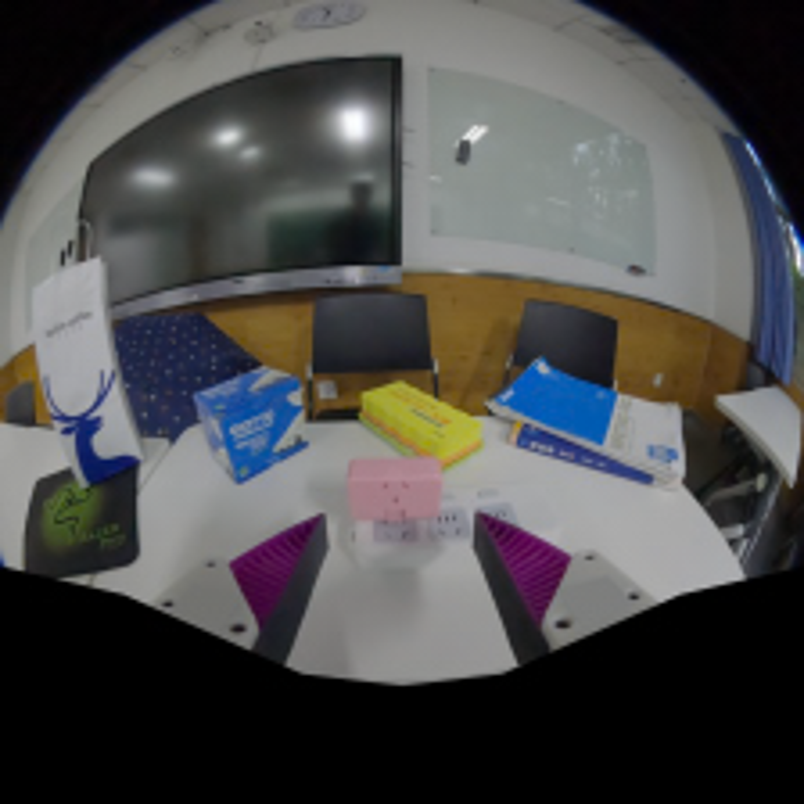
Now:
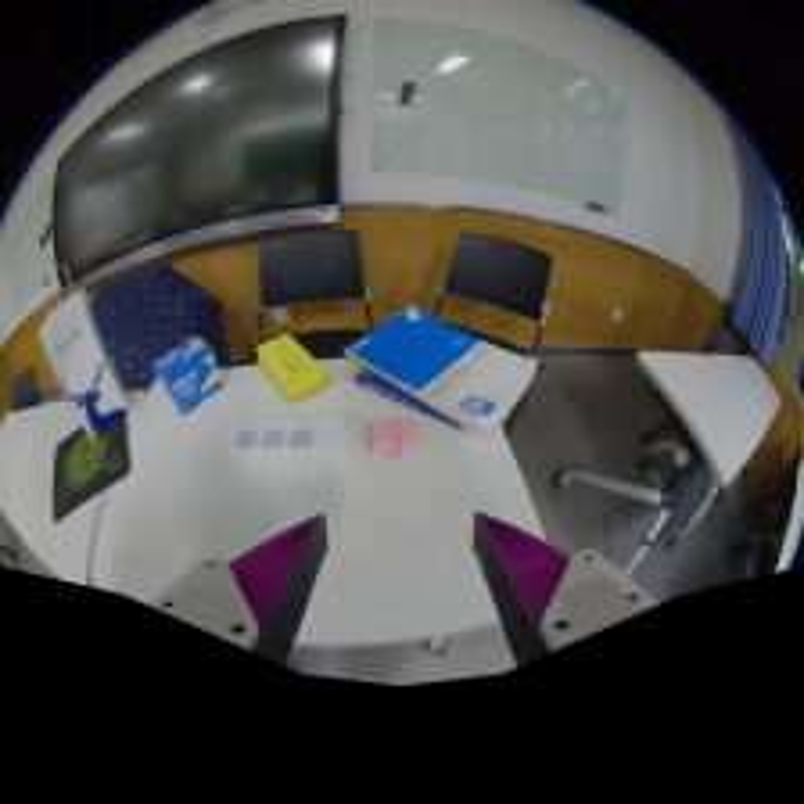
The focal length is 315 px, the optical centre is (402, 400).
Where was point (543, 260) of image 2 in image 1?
[609, 324]
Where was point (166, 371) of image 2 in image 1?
[219, 406]
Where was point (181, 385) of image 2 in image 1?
[244, 431]
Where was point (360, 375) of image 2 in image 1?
[521, 432]
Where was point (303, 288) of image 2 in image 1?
[362, 356]
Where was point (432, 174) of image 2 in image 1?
[491, 239]
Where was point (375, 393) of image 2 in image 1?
[546, 454]
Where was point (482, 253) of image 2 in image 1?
[551, 320]
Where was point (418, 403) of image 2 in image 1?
[604, 460]
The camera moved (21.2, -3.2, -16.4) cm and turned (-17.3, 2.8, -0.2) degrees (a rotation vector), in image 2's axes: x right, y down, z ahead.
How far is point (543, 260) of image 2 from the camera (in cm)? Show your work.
Match in image 1: (609, 324)
Lens distortion: too large to triangulate
Estimated depth ≈ 109.7 cm
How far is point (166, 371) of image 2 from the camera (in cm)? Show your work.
Match in image 1: (219, 406)
Lens distortion: too large to triangulate
Estimated depth ≈ 43.7 cm
